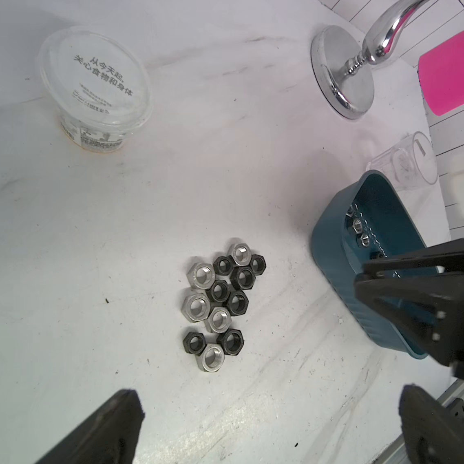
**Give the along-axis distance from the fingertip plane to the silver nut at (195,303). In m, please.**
I'd say 0.150 m.

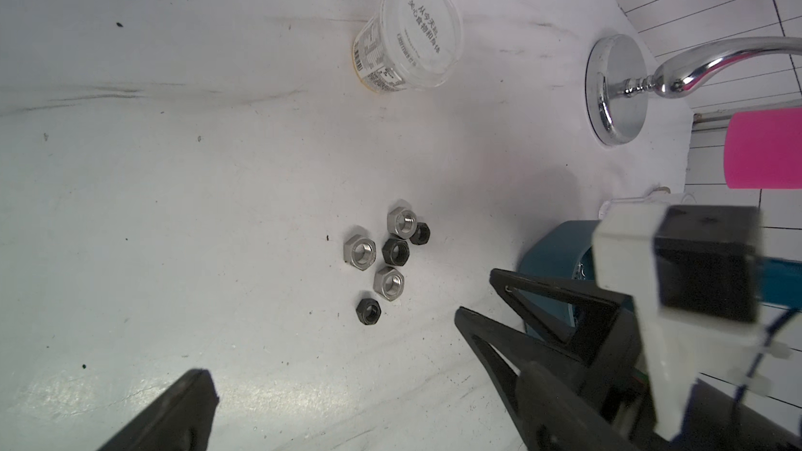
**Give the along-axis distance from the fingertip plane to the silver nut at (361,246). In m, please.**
I'd say 0.160 m.

